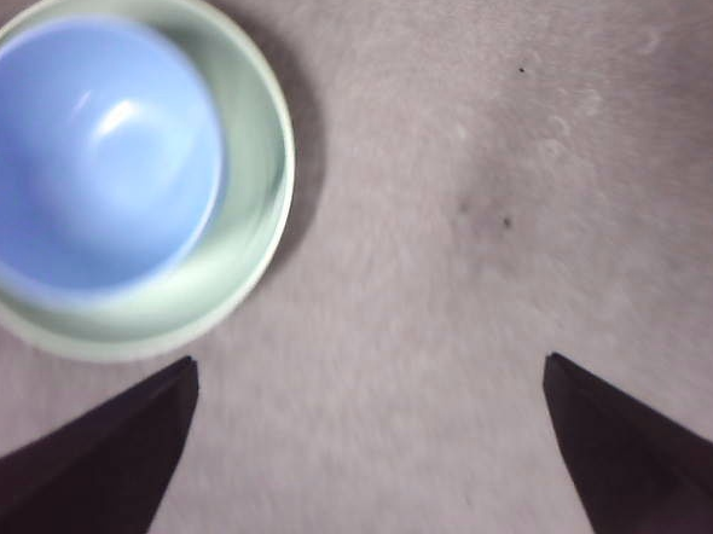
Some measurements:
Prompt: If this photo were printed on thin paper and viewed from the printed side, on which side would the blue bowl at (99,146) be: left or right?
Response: Left.

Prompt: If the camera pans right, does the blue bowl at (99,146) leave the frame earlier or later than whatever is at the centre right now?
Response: Earlier.

